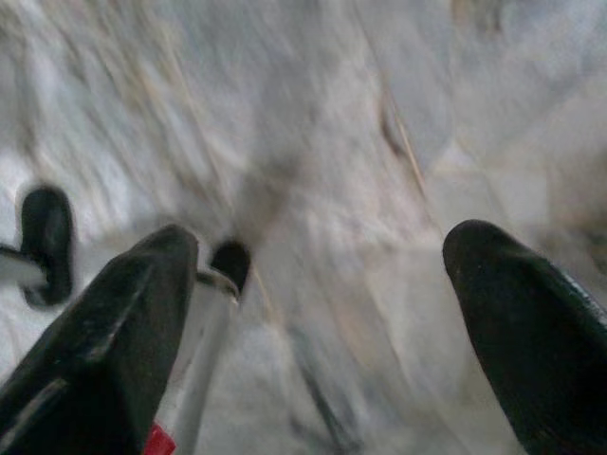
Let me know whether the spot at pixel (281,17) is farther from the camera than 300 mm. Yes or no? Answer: yes
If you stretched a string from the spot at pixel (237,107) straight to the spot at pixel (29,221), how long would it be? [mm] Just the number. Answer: 372
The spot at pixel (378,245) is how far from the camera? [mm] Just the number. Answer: 659
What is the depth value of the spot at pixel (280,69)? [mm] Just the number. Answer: 614
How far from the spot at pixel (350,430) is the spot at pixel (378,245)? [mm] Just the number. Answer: 334
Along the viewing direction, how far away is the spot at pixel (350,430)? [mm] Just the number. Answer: 681
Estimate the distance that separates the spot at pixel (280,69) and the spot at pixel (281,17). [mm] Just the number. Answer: 81
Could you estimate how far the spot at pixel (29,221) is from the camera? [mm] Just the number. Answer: 600
